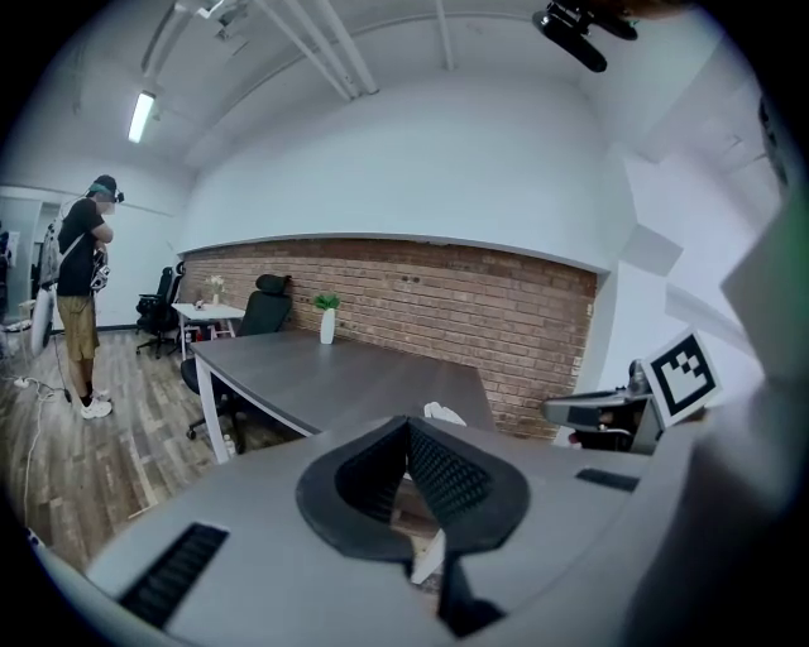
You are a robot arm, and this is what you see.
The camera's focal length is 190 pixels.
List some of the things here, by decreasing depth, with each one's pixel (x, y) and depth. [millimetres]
black office chair: [268, 307], 1269 mm
white vase with plant: [326, 303], 1015 mm
crumpled white cloth: [434, 410], 462 mm

